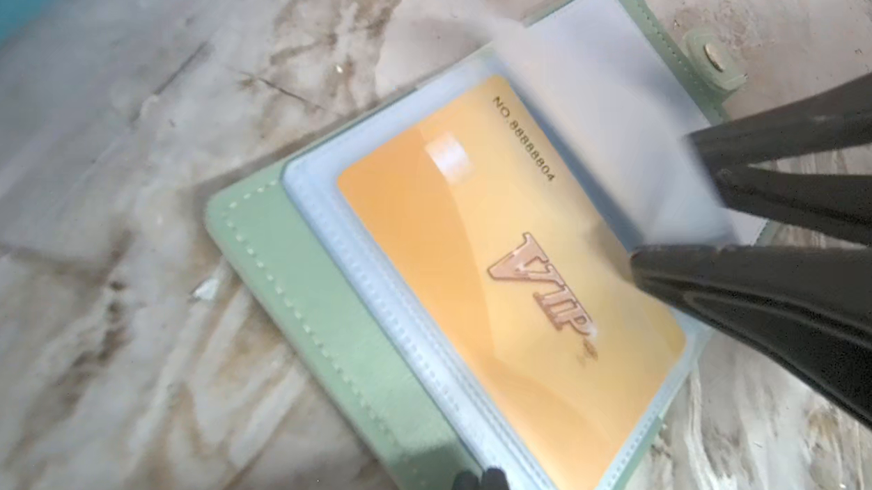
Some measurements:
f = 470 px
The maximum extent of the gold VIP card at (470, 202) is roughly eighty-six millimetres.
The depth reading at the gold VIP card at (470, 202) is one hundred eleven millimetres.
